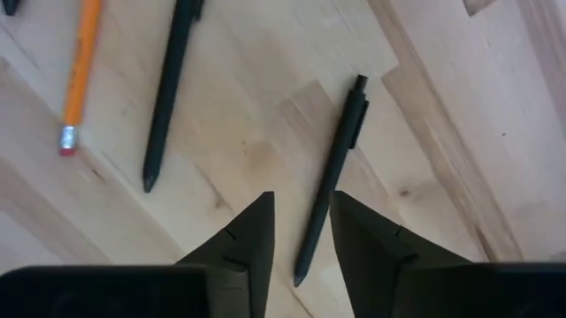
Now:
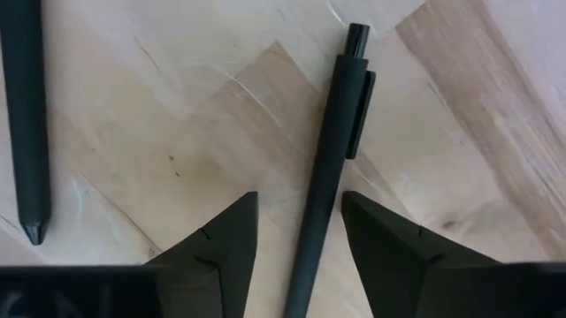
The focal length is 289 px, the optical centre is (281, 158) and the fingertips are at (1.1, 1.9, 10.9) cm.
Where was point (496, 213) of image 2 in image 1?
[431, 187]
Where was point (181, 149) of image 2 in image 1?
[251, 137]
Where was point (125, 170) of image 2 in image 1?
[214, 148]
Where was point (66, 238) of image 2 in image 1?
[166, 189]
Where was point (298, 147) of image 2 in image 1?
[321, 139]
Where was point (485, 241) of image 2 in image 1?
[425, 205]
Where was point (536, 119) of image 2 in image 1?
[452, 133]
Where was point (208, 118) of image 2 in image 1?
[271, 119]
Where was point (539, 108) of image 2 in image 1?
[453, 127]
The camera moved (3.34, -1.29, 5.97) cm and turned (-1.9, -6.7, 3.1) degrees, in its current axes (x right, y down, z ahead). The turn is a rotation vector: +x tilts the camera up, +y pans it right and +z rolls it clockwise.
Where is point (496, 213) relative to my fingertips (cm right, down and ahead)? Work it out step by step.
Same point in image 1: (431, 187)
Lens distortion: small
Corrected for the turn = (431, 187) rotated by (1.9, 6.7, -3.1) degrees = (478, 169)
Shift in y = 169 − 213 = -44 px
Pixels from centre = 169 − 158 = 11 px
Depth = (focal length × move down − pixels from centre × move ahead) ÷ shift = (289 × (-1.29) − 11 × 5.97) ÷ (-44) = (-372.81 − 65.67) ÷ (-44) = -438.48 ÷ (-44) = 10.0 cm
Right of the camera = (x − centre x) × depth ÷ focal length = (496 − 281) × 10.0 ÷ 289 = 7.4 cm
Down from the camera = (y − centre y) × depth ÷ focal length = (213 − 158) × 10.0 ÷ 289 = 1.9 cm
Offset = (right, down, depth) − fingertips = (7.4, 1.9, 10.0) − (1.1, 1.9, 10.9) = (6.3, 0.0, -0.9) cm
Would closing now pinch that exact spot? no
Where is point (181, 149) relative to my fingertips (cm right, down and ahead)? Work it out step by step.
Same point in image 1: (251, 137)
Lens distortion: small
Corrected for the turn = (251, 137) rotated by (1.9, 6.7, -3.1) degrees = (284, 128)
Shift in x = 284 − 181 = 103 px
Pixels from centre = 284 − 281 = 3 px
Depth = (focal length × move right − pixels from centre × move ahead) ÷ shift = (289 × 3.34 − 3 × 5.97) ÷ 103 = (965.26 − 17.91) ÷ 103 = 947.35 ÷ 103 = 9.2 cm
Right of the camera = (x − centre x) × depth ÷ focal length = (181 − 281) × 9.2 ÷ 289 = -3.2 cm
Down from the camera = (y − centre y) × depth ÷ focal length = (149 − 158) × 9.2 ÷ 289 = -0.3 cm
Offset = (right, down, depth) − fingertips = (-3.2, -0.3, 9.2) − (1.1, 1.9, 10.9) = (-4.3, -2.2, -1.7) cm
Would closing now pinch that exact spot? no
